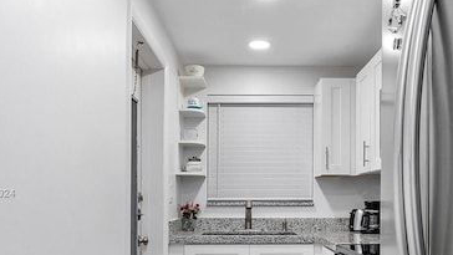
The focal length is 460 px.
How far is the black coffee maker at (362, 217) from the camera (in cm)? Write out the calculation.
Opposite edges: (364, 201), (364, 233)
Actual span: about 25.8 cm
Apparent span = 233 - 201 = 32 px
Distance = focal length * actual span / apparent span = 460 * 25.8 / 32 = 370.9 cm
